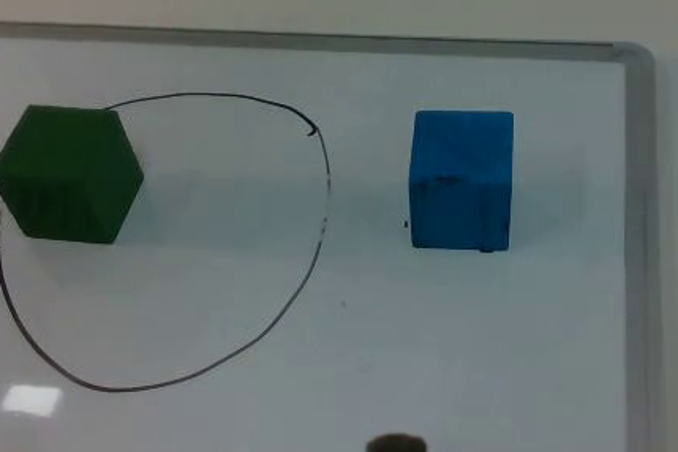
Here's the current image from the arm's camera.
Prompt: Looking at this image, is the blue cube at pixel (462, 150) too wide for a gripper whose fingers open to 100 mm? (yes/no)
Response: No

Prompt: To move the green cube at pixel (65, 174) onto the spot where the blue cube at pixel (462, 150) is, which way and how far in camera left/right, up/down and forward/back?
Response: 187 mm right, then 11 mm up, then 11 mm back

